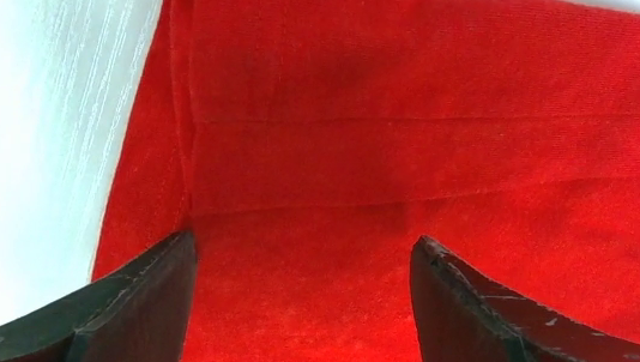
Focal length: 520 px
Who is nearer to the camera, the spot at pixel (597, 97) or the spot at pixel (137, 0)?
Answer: spot at pixel (137, 0)
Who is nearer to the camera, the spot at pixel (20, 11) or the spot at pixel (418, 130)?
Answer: spot at pixel (20, 11)
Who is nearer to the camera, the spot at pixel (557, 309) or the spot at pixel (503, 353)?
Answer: spot at pixel (503, 353)
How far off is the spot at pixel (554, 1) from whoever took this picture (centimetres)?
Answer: 14.7
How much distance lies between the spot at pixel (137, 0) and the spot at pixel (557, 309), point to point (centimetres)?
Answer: 16.9
